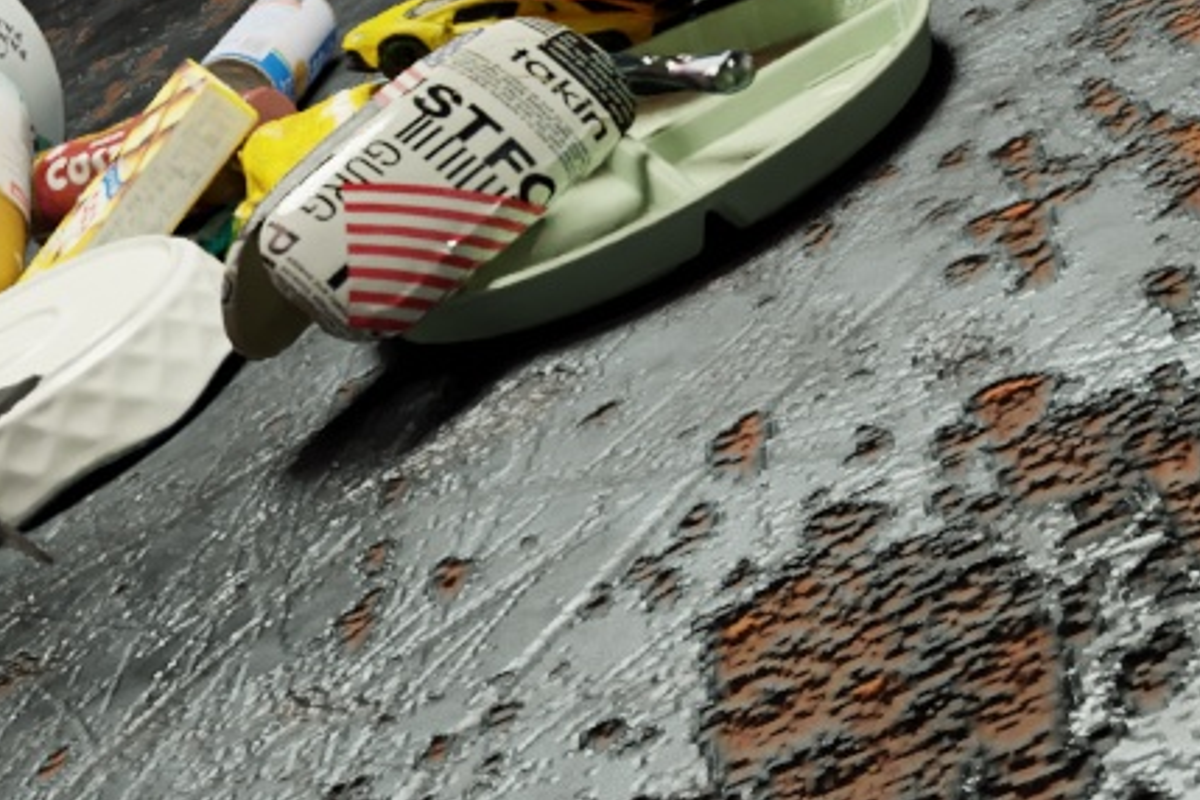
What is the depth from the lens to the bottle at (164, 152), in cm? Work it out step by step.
Edges: (32, 262), (284, 96)
Actual size across the view ≈ 15.1 cm
Size in the image = sqrt((284 - 32)^2 + (262 - 96)^2) = 302 px
Focal length ≈ 2570 px
Depth = focal length * actual size / size in the image = 2570 * 15.1 / 302 = 128.5 cm
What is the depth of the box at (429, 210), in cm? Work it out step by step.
Edges: (236, 351), (589, 42)
Actual size across the view ≈ 16.0 cm
Size in the image = sqrt((589 - 236)^2 + (351 - 42)^2) = 469 px
Depth = focal length * actual size / size in the image = 2570 * 16.0 / 469 = 87.7 cm
